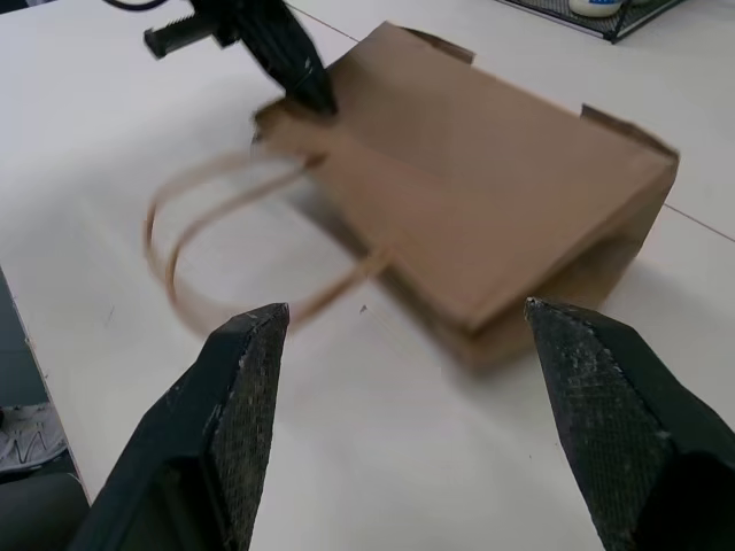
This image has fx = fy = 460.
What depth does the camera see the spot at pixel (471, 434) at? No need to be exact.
21 cm

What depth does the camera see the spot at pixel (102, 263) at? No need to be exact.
30 cm

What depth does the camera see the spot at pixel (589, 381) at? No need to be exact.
8 cm

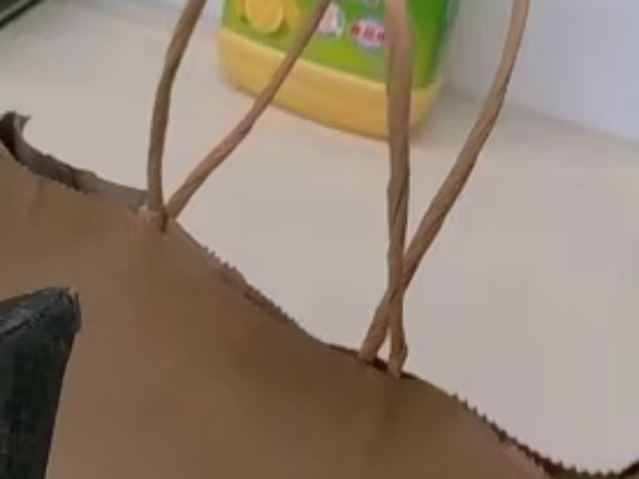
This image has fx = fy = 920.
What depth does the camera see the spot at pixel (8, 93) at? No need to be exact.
54 cm

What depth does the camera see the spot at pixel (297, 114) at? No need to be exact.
60 cm

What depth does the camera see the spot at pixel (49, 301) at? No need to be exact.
10 cm

